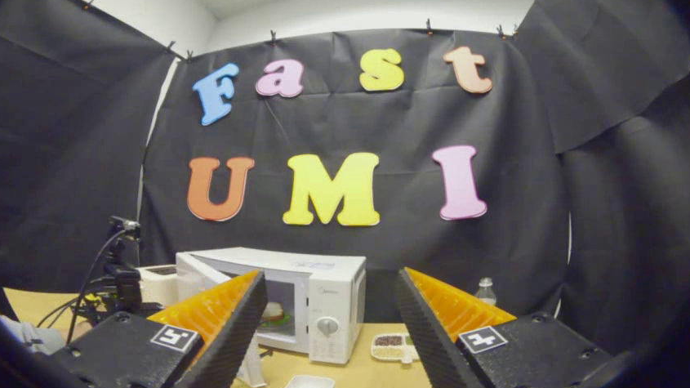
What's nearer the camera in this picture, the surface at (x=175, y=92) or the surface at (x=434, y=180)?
Of the surface at (x=434, y=180) and the surface at (x=175, y=92), the one nearer the lens is the surface at (x=434, y=180).
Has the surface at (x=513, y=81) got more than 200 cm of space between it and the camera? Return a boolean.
False
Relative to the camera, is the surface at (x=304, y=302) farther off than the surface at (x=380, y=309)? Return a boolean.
False
